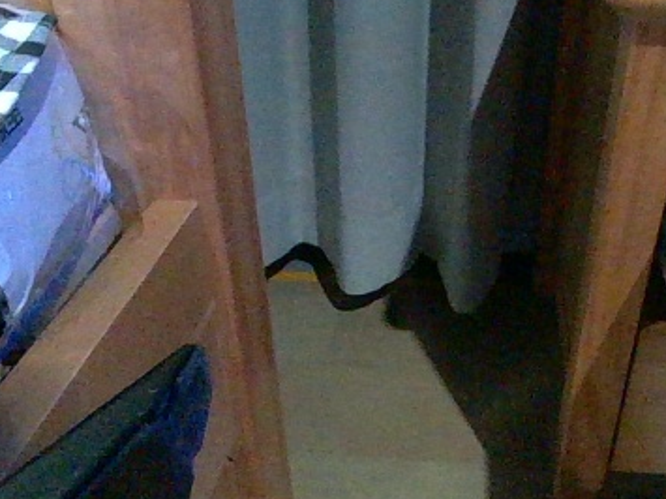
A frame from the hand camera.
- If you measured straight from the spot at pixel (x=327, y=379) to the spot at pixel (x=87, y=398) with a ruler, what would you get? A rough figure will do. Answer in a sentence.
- A string stretched from the spot at pixel (x=327, y=379) to the spot at pixel (x=87, y=398) would measure 0.59 m.
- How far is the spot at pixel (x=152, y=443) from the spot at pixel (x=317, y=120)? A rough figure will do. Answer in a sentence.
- The segment joining the spot at pixel (x=152, y=443) and the spot at pixel (x=317, y=120) has a length of 0.78 m.
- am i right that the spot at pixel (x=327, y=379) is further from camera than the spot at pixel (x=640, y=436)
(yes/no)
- Yes.
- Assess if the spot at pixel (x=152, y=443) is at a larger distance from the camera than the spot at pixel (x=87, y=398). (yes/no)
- No.
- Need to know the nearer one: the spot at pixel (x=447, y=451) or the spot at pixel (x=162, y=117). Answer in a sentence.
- Out of the spot at pixel (x=447, y=451) and the spot at pixel (x=162, y=117), closest to the camera is the spot at pixel (x=162, y=117).
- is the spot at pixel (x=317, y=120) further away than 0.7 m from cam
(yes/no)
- Yes.
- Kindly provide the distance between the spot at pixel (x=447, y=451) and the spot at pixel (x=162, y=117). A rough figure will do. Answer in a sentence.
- The actual distance between the spot at pixel (x=447, y=451) and the spot at pixel (x=162, y=117) is close to 0.51 m.
